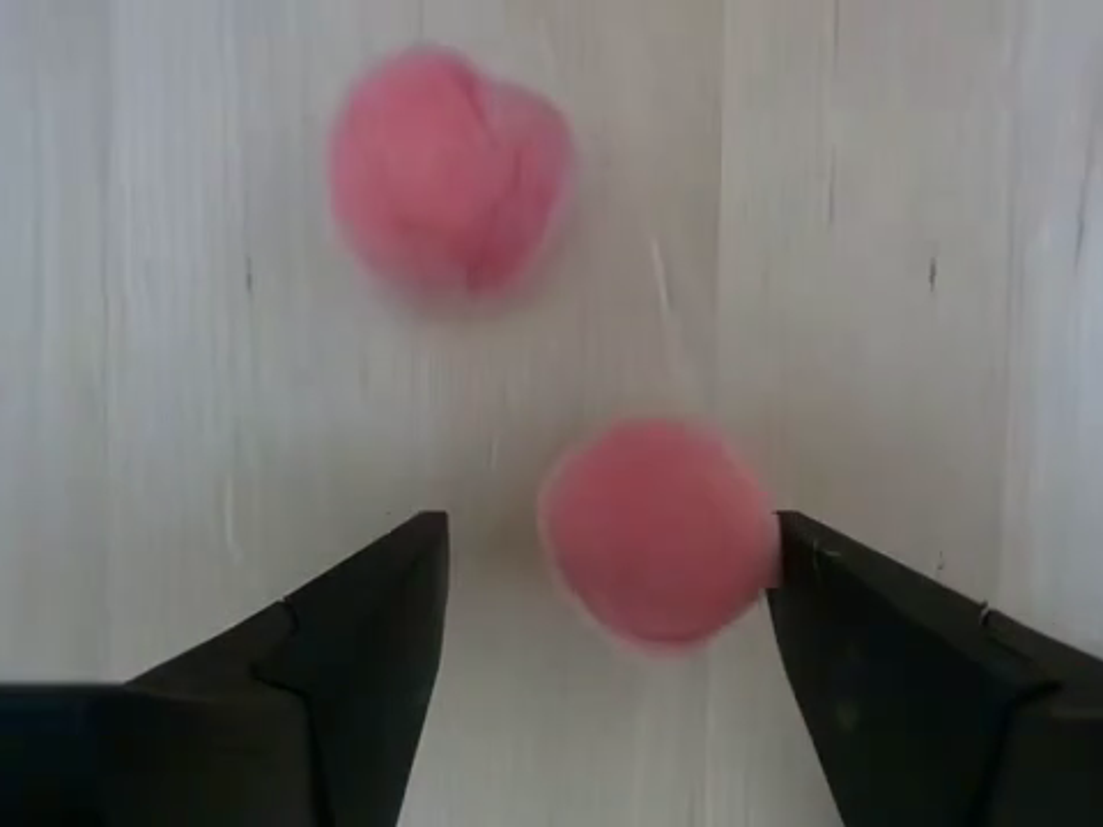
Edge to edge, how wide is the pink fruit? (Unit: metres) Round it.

About 0.03 metres

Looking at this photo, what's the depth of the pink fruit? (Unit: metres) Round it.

About 0.10 metres

